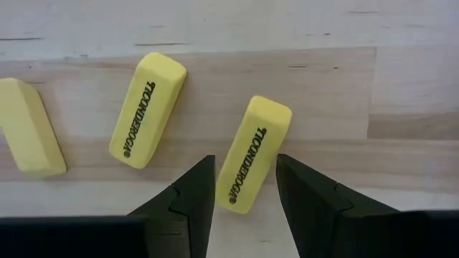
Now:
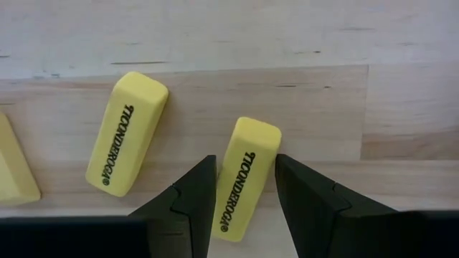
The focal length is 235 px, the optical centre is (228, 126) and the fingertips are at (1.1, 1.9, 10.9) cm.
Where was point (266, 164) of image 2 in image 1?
[276, 141]
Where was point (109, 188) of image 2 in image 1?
[129, 160]
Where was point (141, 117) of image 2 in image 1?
[161, 94]
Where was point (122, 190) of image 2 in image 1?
[141, 162]
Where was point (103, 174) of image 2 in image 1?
[125, 147]
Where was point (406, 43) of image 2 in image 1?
[411, 26]
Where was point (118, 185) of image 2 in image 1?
[138, 158]
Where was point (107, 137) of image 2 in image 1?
[129, 112]
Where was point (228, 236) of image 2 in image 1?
[236, 208]
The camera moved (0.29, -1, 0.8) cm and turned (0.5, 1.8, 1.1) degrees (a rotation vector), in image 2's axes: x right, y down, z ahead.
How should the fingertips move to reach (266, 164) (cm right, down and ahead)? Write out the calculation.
Same point in image 1: (276, 141)
Lens distortion: small
Without the rotation = (276, 141) rotated by (-0.5, -1.8, -1.1) degrees = (269, 142)
Shift in y = 142 - 164 = -22 px
Pixels from centre = 142 - 126 = 16 px
Depth = (focal length * move down - pixels from centre * move ahead) / shift = (235 * (-1) - 16 * 0.8) / (-22) = (-235 - 12.8) / (-22) = -247.8 / (-22) = 11.3 cm
Right of the camera = (x - centre x) * depth / focal length = (266 - 228) * 11.3 / 235 = 1.8 cm
Down from the camera = (y - centre y) * depth / focal length = (164 - 126) * 11.3 / 235 = 1.8 cm
Offset = (right, down, depth) - fingertips = (1.8, 1.8, 11.3) - (1.1, 1.9, 10.9) = (0.7, -0.1, 0.4) cm
Would closing now pinch that exact spot? yes
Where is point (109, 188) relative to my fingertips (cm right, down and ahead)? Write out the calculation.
Same point in image 1: (129, 160)
Lens distortion: small
Without the rotation = (129, 160) rotated by (-0.5, -1.8, -1.1) degrees = (121, 165)
Shift in y = 165 - 188 = -23 px
Pixels from centre = 165 - 126 = 39 px
Depth = (focal length * move down - pixels from centre * move ahead) / shift = (235 * (-1) - 39 * 0.8) / (-23) = (-235 - 31.2) / (-23) = -266.2 / (-23) = 11.6 cm
Right of the camera = (x - centre x) * depth / focal length = (109 - 228) * 11.6 / 235 = -5.9 cm
Down from the camera = (y - centre y) * depth / focal length = (188 - 126) * 11.6 / 235 = 3.1 cm
Offset = (right, down, depth) - fingertips = (-5.9, 3.1, 11.6) - (1.1, 1.9, 10.9) = (-7.0, 1.2, 0.7) cm
Would closing now pinch that exact spot? no
